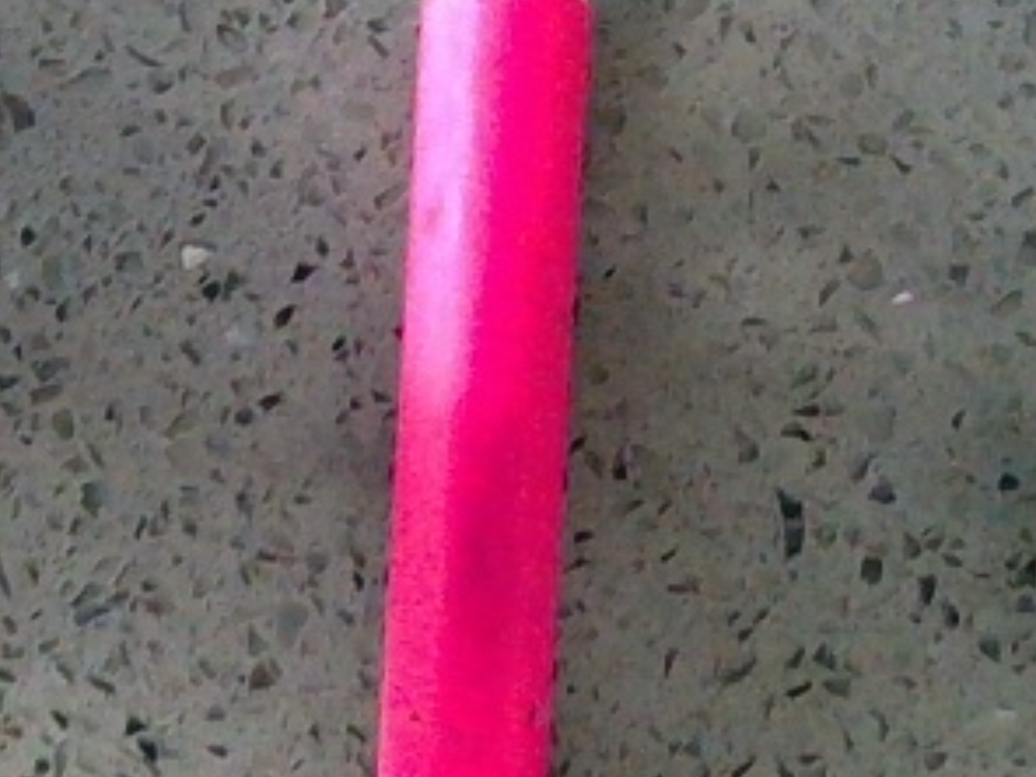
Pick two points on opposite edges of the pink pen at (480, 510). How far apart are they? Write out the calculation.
Real size ≈ 1.4 cm
Endpoints: (398, 506), (562, 515)
Size in the image = √((562 - 398)² + (515 - 506)²) = 164 px
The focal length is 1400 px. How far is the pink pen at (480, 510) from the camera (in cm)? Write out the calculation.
Distance from the camera = focal length · real size / size in the image = 1400 · 1.4 / 164 = 12.0 cm
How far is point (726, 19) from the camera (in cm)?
13.2
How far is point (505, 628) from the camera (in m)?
0.12
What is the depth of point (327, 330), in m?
0.13
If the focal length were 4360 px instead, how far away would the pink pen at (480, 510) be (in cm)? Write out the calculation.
Distance from the camera = focal length · real size / size in the image = 4360 · 1.4 / 164 = 37.2 cm
